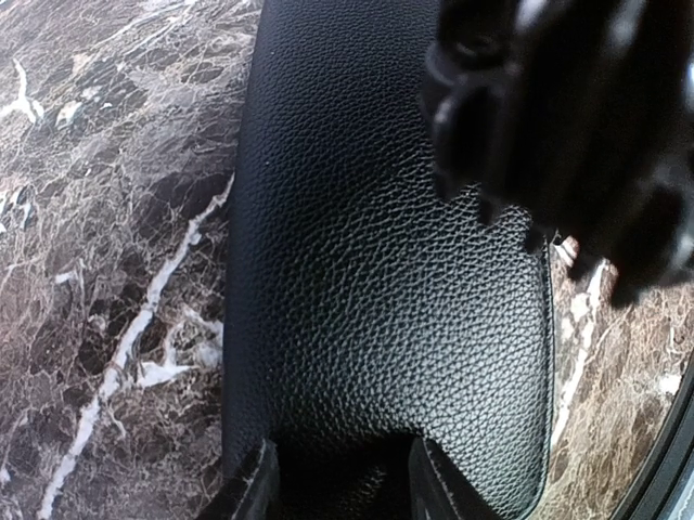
### Do you think point (242, 15) or point (262, 148) is closer to the camera?
point (262, 148)

### Tell me how far it is between point (530, 238) and point (262, 148). (Unit: centimetres)
9.1 cm

### How far away from the viewer does point (450, 491) sit (centimetres)?
6.6 cm

### is point (220, 184) closer than 10 cm to the camera
Answer yes or no.
no

